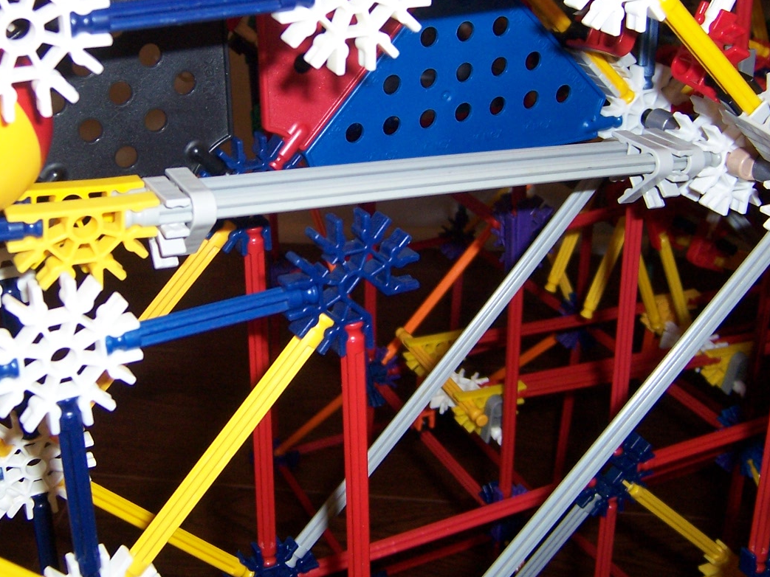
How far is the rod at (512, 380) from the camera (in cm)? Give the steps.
Endpoints: (515, 294), (506, 497)
Real size ≈ 9.6 cm
Size in the image = sqrt((515 - 506)^2 + (497 - 294)^2) = 203 px
Focal length ≈ 1090 px
Depth = focal length * real size / size in the image = 1090 * 9.6 / 203 = 51.5 cm
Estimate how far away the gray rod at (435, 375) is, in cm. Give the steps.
Endpoints: (592, 182), (295, 556)
Real size ≈ 16.9 cm
Size in the image = sqrt((592 - 295)^2 + (556 - 182)^2) = 478 px
Depth = focal length * real size / size in the image = 1090 * 16.9 / 478 = 38.5 cm
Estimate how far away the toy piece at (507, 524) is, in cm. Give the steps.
Endpoints: (496, 481), (496, 544)
Real size ≈ 3.2 cm
Size in the image = 544 - 481 = 63 px
Depth = focal length * real size / size in the image = 1090 * 3.2 / 63 = 55.4 cm
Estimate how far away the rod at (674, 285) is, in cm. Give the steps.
Endpoints: (661, 232), (686, 327)
Real size ≈ 5.3 cm
Size in the image = sqrt((686 - 661)^2 + (327 - 232)^2) = 98 px
Depth = focal length * real size / size in the image = 1090 * 5.3 / 98 = 58.9 cm
